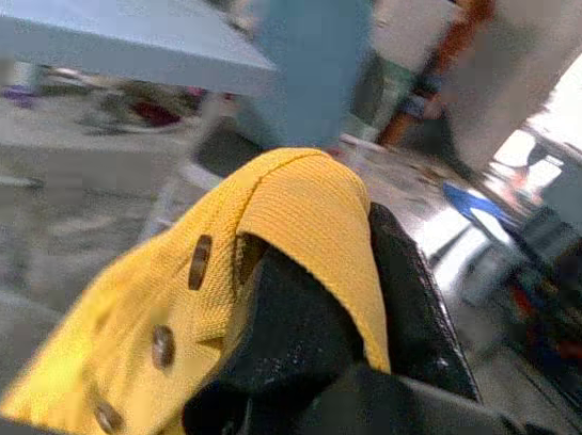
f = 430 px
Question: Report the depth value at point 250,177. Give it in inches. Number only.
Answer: 3.3

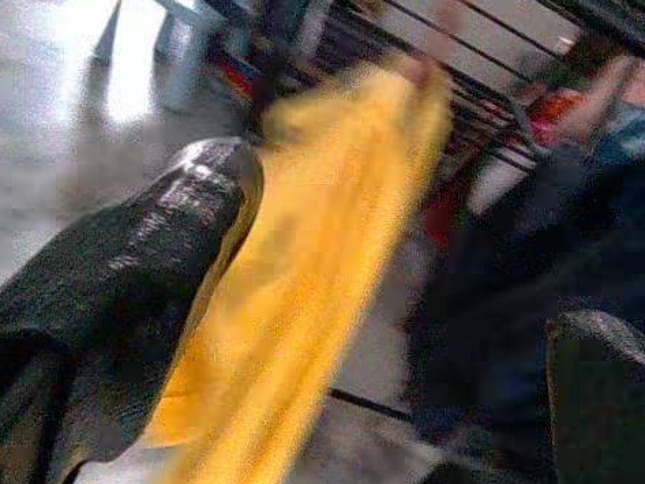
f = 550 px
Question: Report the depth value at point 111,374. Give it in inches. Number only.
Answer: 2.5

